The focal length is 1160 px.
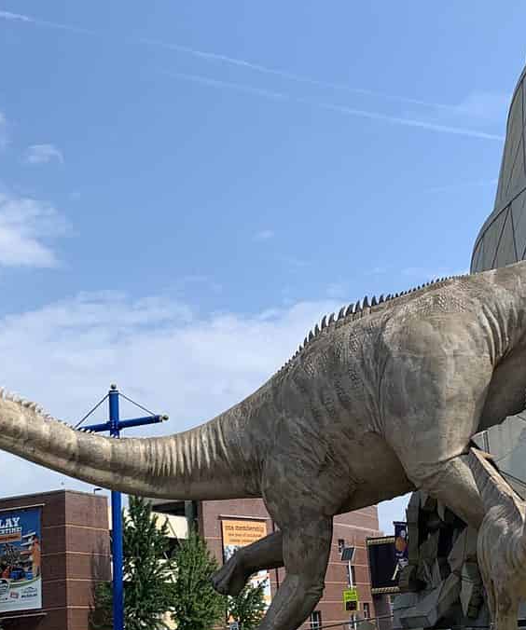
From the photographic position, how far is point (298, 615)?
15.2 metres

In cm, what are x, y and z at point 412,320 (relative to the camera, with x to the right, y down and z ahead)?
(185, 7, 1438)

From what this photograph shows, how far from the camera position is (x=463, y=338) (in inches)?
555

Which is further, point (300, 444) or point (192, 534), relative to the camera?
point (192, 534)

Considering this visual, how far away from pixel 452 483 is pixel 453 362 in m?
1.47

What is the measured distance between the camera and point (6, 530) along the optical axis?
177 ft

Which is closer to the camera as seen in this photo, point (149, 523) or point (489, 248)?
point (489, 248)

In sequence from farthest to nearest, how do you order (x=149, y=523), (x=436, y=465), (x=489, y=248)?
(x=149, y=523), (x=489, y=248), (x=436, y=465)

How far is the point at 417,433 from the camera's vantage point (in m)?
13.7

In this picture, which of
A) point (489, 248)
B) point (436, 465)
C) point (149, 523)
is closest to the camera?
point (436, 465)

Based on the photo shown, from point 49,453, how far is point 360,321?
14.8 ft

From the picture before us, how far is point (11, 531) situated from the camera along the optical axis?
5402 centimetres

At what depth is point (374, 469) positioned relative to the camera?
14971 millimetres

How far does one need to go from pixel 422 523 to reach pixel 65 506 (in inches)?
1409

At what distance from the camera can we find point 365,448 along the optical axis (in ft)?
48.5

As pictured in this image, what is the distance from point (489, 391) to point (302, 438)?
2.49 meters

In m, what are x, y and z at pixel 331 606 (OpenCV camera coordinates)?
(4.27, 18.15, 71.07)

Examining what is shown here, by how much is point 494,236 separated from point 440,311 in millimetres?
11100

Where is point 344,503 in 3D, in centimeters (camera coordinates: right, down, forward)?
(111, 256, 1558)

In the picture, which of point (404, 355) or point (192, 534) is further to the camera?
point (192, 534)

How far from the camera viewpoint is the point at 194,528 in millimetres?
55118

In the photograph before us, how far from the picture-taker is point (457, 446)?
13.6m

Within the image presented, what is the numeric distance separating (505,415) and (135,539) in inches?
1463
